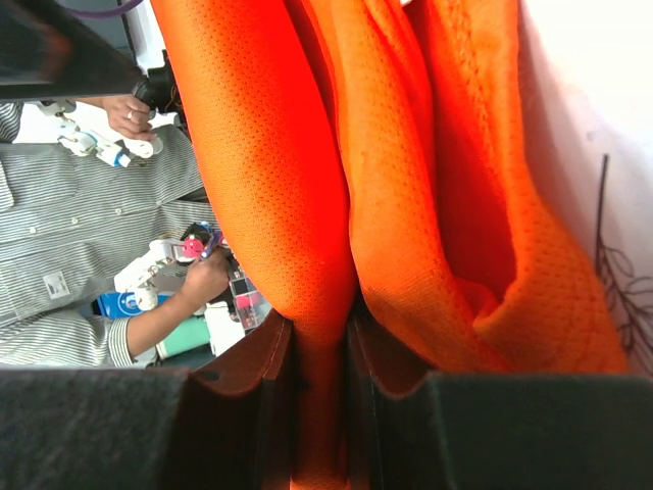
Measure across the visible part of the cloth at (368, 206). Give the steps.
True span ≈ 7.5 cm
Opposite edges: (234, 247), (523, 160)
Span in the image = √((523 - 234)² + (247 - 160)²) = 302 px
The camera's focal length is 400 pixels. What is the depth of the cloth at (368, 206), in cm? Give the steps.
Distance from the camera = focal length · true span / span in the image = 400 · 7.5 / 302 = 9.9 cm
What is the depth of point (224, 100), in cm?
10.0
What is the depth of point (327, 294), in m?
0.108
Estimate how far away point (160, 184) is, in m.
0.977
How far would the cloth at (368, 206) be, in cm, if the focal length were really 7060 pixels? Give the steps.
Distance from the camera = focal length · true span / span in the image = 7060 · 7.5 / 302 = 175.3 cm
